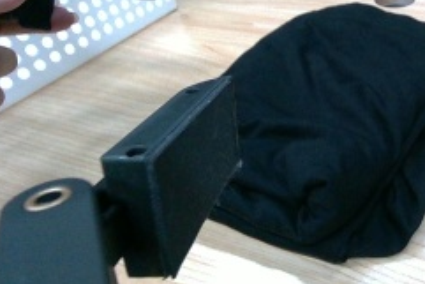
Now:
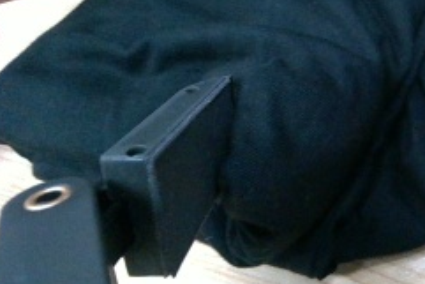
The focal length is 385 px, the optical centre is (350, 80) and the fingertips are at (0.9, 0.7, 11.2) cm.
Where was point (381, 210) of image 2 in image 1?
[373, 233]
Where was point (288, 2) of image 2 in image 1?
[337, 115]
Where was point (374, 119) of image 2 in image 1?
[378, 181]
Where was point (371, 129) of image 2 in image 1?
[374, 187]
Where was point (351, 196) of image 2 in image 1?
[360, 220]
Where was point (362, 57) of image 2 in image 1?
[378, 147]
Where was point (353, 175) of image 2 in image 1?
[362, 209]
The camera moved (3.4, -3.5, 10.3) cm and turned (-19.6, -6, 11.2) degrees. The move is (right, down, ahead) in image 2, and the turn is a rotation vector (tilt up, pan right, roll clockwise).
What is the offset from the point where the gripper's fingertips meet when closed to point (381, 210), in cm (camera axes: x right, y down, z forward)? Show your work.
Same point in image 1: (373, 233)
Lens distortion: small
With the camera's turn undone = (373, 233) rotated by (19.6, 6, -11.2) degrees = (426, 85)
Shift in y = 85 - 210 = -125 px
Pixels from centre = 85 - 80 = 5 px
Depth = (focal length · move down - pixels from centre · move ahead) / shift = (385 · (-3.5) - 5 · 10.3) / (-125) = (-1347.5 - 51.5) / (-125) = -1399 / (-125) = 11.2 cm
Right of the camera = (x - centre x) · depth / focal length = (381 - 350) · 11.2 / 385 = 0.9 cm
Down from the camera = (y - centre y) · depth / focal length = (210 - 80) · 11.2 / 385 = 3.8 cm
From the fingertips = (right, down, depth) - fingertips = (0.9, 3.8, 11.2) - (0.9, 0.7, 11.2) = (0.0, 3.1, 0.0) cm
Between the fingers? no
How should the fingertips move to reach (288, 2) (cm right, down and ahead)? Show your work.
Same point in image 1: (337, 115)
Lens distortion: small
With the camera's turn undone = (337, 115) rotated by (19.6, 6, -11.2) degrees = (372, -20)
Shift in x = 372 - 288 = 84 px
Pixels from centre = 372 - 350 = 22 px
Depth = (focal length · move right - pixels from centre · move ahead) / shift = (385 · 3.4 - 22 · 10.3) / 84 = (1309 - 226.6) / 84 = 1082.4 / 84 = 12.9 cm
Right of the camera = (x - centre x) · depth / focal length = (288 - 350) · 12.9 / 385 = -2.1 cm
Down from the camera = (y - centre y) · depth / focal length = (2 - 80) · 12.9 / 385 = -2.6 cm
From the fingertips = (right, down, depth) - fingertips = (-2.1, -2.6, 12.9) - (0.9, 0.7, 11.2) = (-3.0, -3.3, 1.7) cm
Between the fingers? no
